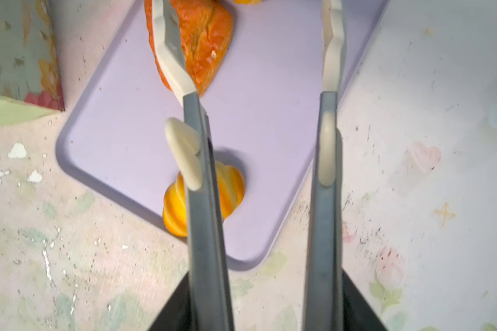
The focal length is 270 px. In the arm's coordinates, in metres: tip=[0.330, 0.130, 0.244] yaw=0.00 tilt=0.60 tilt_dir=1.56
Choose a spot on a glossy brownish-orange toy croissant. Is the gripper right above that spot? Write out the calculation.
Glossy brownish-orange toy croissant: at (204, 17)
Going straight down, the gripper lands at: (256, 200)
Gap right in the picture ≈ -0.056 m
Gap up in the picture ≈ 0.186 m
Picture right, in the arm's axes = (cos(yaw), sin(yaw)) = (cos(0.00), sin(0.00)) = (1.000, 0.000)
Picture up, in the arm's axes = (-sin(yaw), cos(yaw)) = (0.000, 1.000)
Move = gap right * picture right + gap up * picture up = -0.056 * (1.000, 0.000) + 0.186 * (0.000, 1.000) = (-0.056, 0.186) m
New position = tip + move = (0.330, 0.130) + (-0.056, 0.186) = (0.274, 0.316) m
Distance to move = sqrt((-0.056)^2 + 0.186^2) = 0.194 m
Lined up (within 0.02 m)? 0.194 >= 0.02, so no
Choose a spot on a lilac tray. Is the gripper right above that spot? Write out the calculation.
Lilac tray: at (261, 98)
Going straight down, the gripper lands at: (256, 200)
Gap right in the picture ≈ 0.006 m
Gap up in the picture ≈ 0.112 m
Picture right, in the arm's axes = (cos(yaw), sin(yaw)) = (cos(0.00), sin(0.00)) = (1.000, 0.000)
Picture up, in the arm's axes = (-sin(yaw), cos(yaw)) = (0.000, 1.000)
Move = gap right * picture right + gap up * picture up = 0.006 * (1.000, 0.000) + 0.112 * (0.000, 1.000) = (0.006, 0.112) m
New position = tip + move = (0.330, 0.130) + (0.006, 0.112) = (0.336, 0.242) m
Distance to move = sqrt(0.006^2 + 0.112^2) = 0.112 m
Lined up (within 0.02 m)? 0.112 >= 0.02, so no
